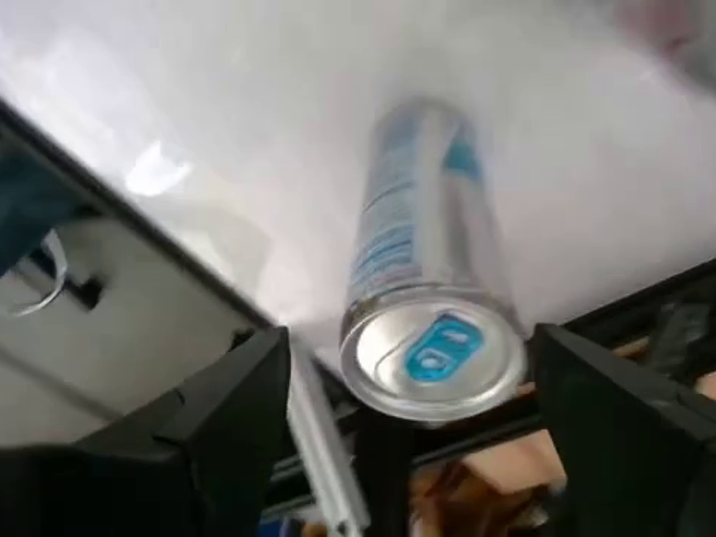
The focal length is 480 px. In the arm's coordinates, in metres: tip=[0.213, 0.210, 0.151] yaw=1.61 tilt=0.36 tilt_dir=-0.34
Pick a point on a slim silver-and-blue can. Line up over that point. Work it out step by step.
Slim silver-and-blue can: at (418, 255)
Spot straight below the gripper: (427, 257)
Gap right in the image ≈ -0.003 m
Gap up in the image ≈ -0.002 m
Image right, in the arm's axes = (cos(yaw), sin(yaw)) = (cos(1.61), sin(1.61)) = (-0.039, 0.999)
Image up, in the arm's axes = (-sin(yaw), cos(yaw)) = (-0.999, -0.039)
Move = gap right × image right + gap up × image up = -0.003 × (-0.039, 0.999) + (-0.002) × (-0.999, -0.039) = (0.002, -0.003) m
Goal = tip + move = (0.213, 0.210) + (0.002, -0.003) = (0.215, 0.207) m
Length of the move = √(0.002² + (-0.003)²) = 0.004 m
Already lined up (within 0.02 m)? 0.004 < 0.02, so yes
